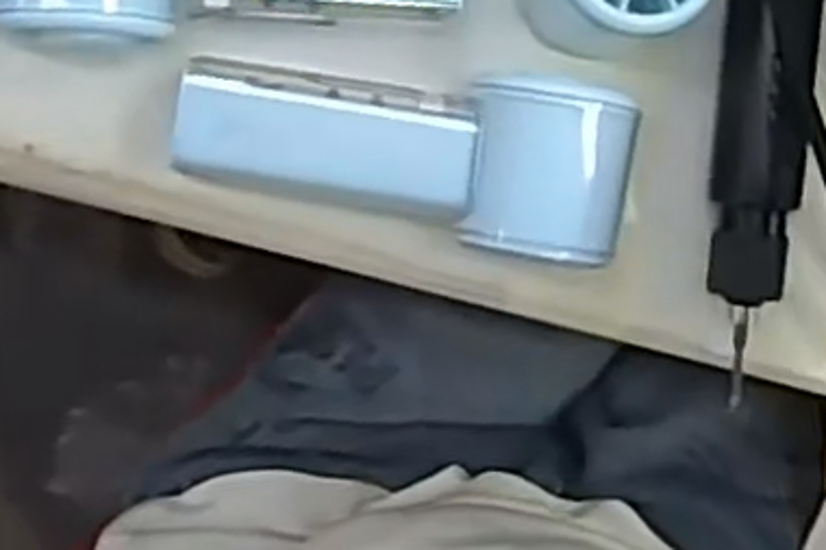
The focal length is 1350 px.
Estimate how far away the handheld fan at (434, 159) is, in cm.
46.0
